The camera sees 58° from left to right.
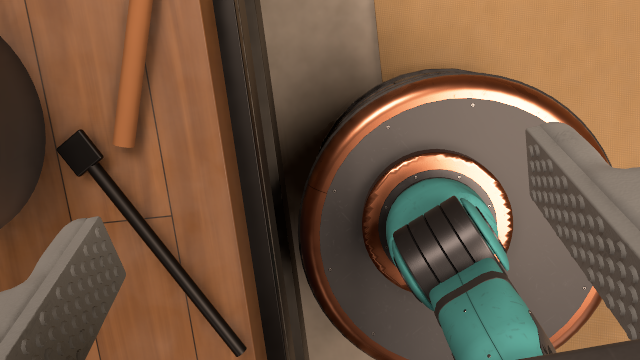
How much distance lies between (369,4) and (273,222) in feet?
2.006

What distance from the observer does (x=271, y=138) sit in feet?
4.132

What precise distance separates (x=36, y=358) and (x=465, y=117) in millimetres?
960

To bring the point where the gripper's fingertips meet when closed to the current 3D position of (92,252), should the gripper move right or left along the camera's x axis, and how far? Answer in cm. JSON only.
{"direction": "left", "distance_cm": 5.5}

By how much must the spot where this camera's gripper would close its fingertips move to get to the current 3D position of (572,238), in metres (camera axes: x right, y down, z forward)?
(0.055, 0.006, -0.031)

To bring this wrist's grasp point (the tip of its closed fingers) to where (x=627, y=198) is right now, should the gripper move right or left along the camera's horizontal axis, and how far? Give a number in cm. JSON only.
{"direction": "right", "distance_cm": 5.8}

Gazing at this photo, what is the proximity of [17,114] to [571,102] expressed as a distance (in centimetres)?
123.3

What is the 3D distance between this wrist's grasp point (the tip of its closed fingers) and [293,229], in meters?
1.391

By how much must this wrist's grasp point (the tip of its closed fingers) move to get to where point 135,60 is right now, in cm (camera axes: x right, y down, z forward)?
(-19.0, -13.1, 45.0)

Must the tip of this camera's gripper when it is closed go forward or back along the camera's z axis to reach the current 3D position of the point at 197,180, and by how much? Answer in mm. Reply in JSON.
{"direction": "forward", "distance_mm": 493}

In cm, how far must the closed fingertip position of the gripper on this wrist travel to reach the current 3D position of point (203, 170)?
50.7

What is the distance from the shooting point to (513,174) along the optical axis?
102.4 centimetres

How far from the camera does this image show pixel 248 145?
690 mm

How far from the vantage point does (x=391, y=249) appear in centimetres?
93.3

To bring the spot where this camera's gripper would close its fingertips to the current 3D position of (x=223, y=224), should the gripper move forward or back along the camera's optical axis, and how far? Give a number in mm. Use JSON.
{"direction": "forward", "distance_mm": 501}

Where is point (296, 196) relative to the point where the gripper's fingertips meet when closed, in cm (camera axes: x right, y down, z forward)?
(-6.0, 3.7, 136.5)

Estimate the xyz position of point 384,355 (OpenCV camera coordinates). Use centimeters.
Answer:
(12.4, 33.7, 111.3)

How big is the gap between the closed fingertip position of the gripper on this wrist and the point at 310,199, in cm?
91.6

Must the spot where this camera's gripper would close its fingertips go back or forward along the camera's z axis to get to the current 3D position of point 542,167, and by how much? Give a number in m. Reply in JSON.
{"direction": "back", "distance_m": 0.020}

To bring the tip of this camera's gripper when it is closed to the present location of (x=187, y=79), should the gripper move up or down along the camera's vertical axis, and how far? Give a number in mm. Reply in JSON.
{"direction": "up", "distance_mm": 115}
